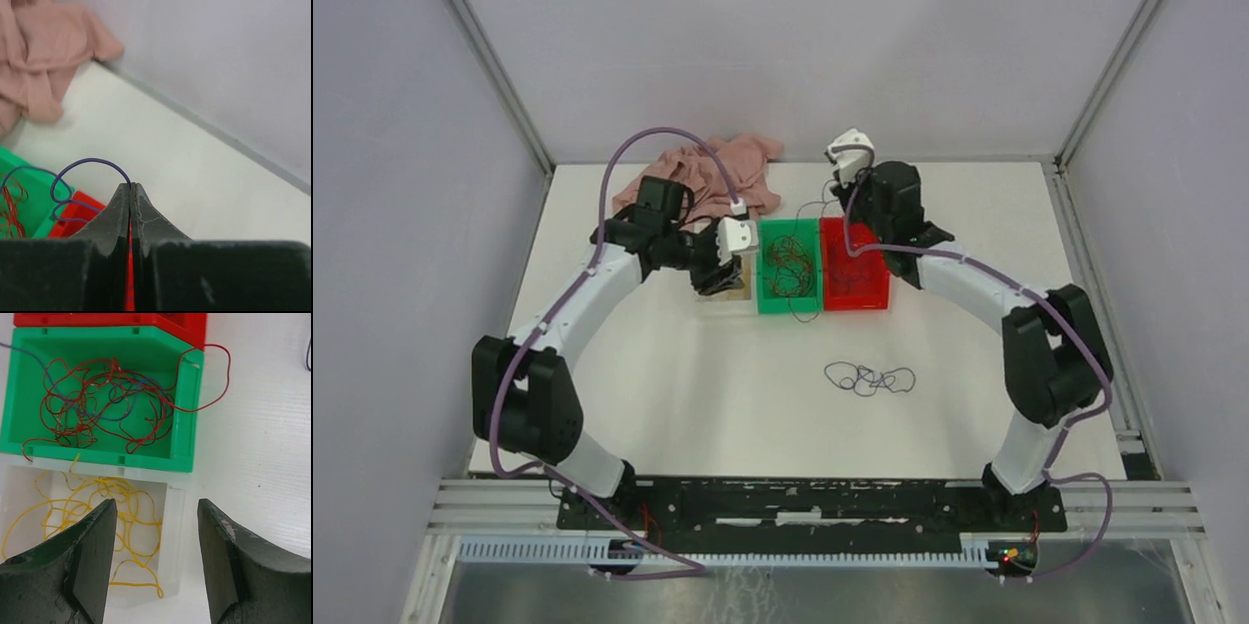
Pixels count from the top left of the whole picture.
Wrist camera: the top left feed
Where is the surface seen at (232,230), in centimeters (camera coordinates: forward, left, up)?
(39.7, -10.6, -10.4)

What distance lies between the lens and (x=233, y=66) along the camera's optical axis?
0.39 metres

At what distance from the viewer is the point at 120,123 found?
16.27 inches

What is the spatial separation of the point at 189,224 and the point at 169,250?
14.04 inches

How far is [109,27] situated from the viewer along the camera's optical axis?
0.42m

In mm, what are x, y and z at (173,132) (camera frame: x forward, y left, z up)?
(437, -27, 35)

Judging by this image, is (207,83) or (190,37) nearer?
(190,37)

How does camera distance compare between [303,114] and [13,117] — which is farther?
[303,114]

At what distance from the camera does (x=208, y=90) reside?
440 mm

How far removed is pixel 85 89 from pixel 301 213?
382mm

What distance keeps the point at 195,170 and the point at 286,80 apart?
169mm

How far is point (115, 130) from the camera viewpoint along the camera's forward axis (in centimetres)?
40.5

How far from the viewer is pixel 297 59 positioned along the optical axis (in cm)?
35.0

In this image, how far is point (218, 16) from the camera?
1.138ft

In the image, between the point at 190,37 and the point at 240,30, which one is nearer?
the point at 240,30

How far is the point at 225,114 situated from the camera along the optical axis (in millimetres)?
462

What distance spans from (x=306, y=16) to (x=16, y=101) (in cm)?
34.2
